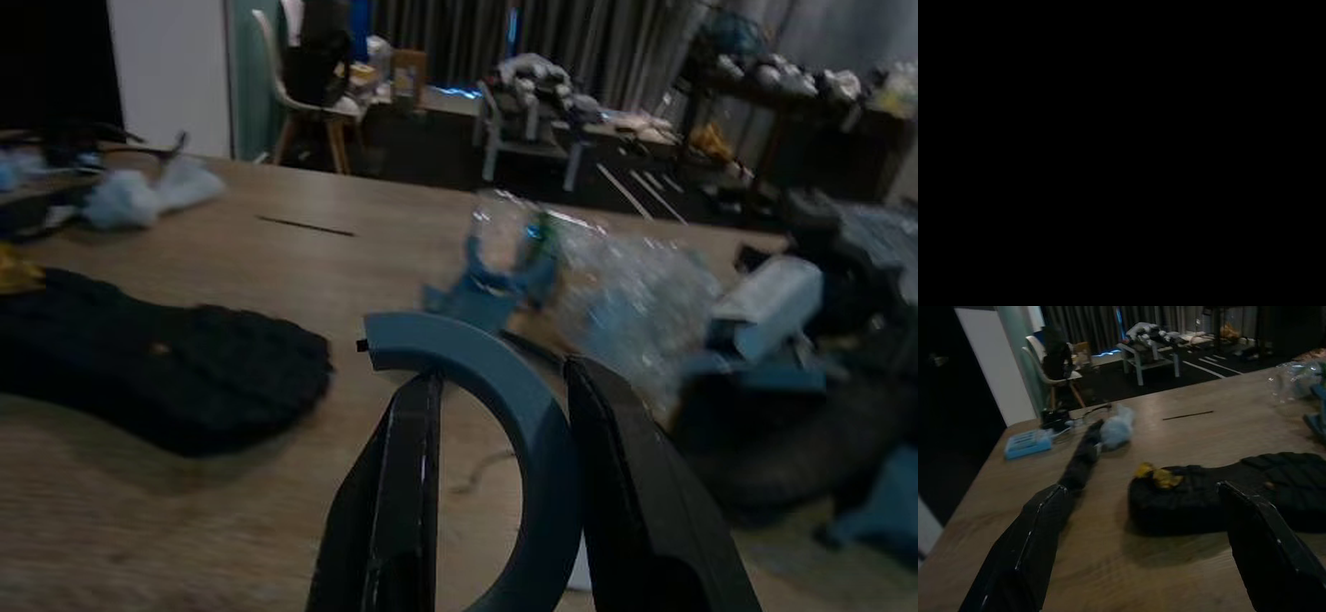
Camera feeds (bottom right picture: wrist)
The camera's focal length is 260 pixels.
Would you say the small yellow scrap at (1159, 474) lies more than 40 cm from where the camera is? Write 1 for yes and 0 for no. 0
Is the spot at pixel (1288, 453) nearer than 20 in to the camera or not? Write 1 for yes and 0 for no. 1
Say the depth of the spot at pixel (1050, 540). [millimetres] Maybe 86 mm.
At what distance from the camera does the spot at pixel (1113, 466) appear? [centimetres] 36.4 cm or so.
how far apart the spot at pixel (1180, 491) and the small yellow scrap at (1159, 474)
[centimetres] roughly 3.1 cm
